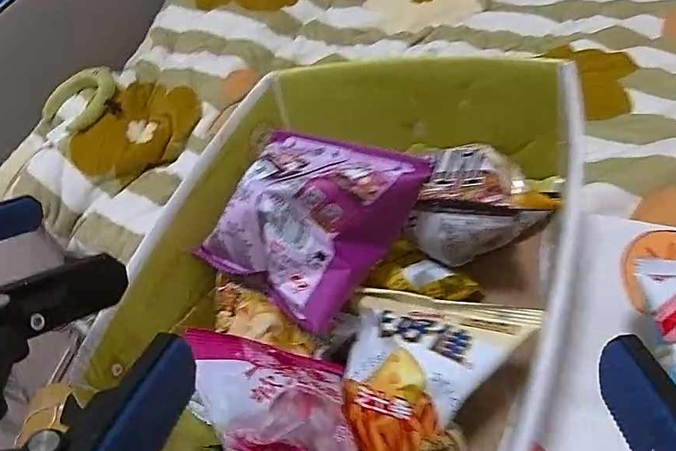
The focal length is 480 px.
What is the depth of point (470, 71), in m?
0.344
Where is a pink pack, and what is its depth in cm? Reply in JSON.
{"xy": [273, 406], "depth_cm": 21.5}
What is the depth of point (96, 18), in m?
1.053
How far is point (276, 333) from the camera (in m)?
0.275
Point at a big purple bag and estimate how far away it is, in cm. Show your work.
Pixel: (316, 211)
Endpoints: (267, 285), (360, 146)
Apparent size = √((360 − 267)² + (285 − 146)²) = 167 px
Actual size ≈ 10.0 cm
Depth = focal length × actual size ÷ apparent size = 480 × 10.0 ÷ 167 = 28.7 cm
